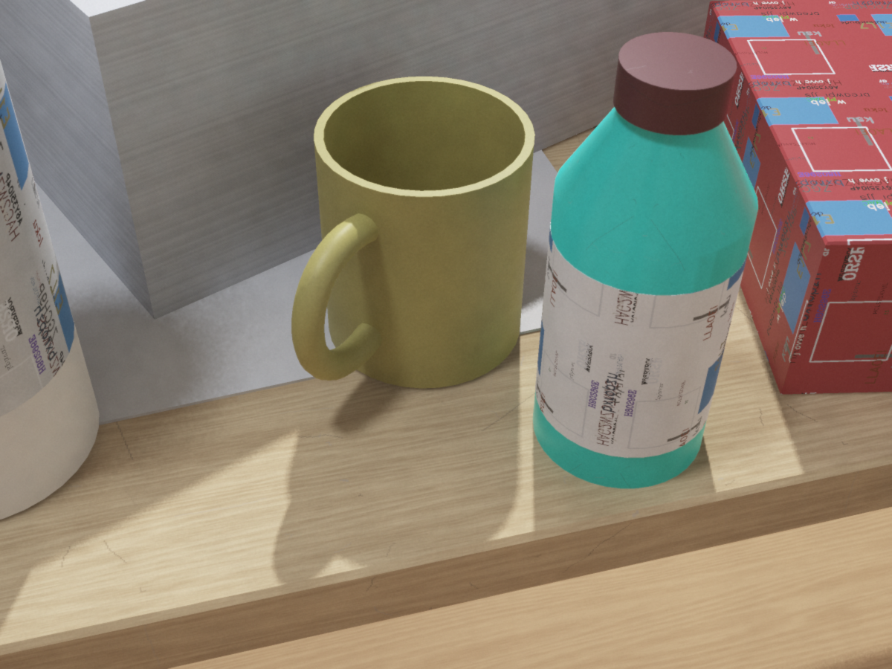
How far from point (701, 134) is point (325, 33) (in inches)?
6.17

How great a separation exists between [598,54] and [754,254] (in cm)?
12.7

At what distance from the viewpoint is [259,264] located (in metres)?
0.433

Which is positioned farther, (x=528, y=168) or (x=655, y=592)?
(x=655, y=592)

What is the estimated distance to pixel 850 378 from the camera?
0.387 meters

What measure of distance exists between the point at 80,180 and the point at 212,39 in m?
0.089

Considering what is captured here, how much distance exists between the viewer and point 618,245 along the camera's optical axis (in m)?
0.299

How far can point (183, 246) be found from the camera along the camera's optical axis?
40.5cm

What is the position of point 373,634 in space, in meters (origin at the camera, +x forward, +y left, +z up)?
(1.135, 0.073, -0.301)

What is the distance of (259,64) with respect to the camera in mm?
382

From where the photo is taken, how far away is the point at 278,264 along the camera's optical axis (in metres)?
0.439

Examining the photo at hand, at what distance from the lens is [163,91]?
1.195ft

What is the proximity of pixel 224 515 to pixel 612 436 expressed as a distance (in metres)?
0.122

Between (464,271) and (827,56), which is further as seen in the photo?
(827,56)

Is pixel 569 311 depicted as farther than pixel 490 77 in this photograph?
No

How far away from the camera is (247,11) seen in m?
0.367

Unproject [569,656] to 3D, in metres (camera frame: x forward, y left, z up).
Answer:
(1.119, -0.123, -0.319)
